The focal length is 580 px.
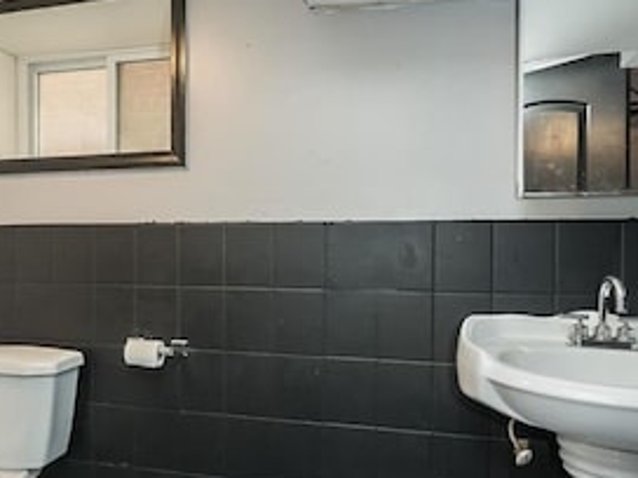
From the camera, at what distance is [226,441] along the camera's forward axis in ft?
5.73

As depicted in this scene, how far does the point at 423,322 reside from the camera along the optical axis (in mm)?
1697

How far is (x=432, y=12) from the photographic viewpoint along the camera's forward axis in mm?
1746

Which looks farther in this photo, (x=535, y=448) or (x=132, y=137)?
(x=132, y=137)

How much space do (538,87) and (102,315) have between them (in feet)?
4.72

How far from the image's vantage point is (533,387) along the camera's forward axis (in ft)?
3.87

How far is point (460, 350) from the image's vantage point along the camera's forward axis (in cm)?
143

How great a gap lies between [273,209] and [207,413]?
2.18ft

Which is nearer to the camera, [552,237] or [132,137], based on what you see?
[552,237]

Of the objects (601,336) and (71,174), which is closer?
(601,336)

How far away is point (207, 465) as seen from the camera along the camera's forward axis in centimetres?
175

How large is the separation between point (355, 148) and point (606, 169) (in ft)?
2.09

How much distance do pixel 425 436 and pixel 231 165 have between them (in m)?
0.97

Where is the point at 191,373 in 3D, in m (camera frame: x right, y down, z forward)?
(-0.41, 0.42, 1.76)

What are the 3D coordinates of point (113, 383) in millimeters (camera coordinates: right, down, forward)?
(-676, 472, 1777)

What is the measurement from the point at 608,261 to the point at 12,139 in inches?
78.2

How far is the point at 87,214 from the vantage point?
1.84 m

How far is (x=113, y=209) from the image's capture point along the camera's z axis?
182cm

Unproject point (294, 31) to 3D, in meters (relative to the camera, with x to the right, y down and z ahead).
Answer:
(-0.09, -0.62, 1.78)

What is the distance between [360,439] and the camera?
67.3 inches

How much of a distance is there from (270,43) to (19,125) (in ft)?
3.49
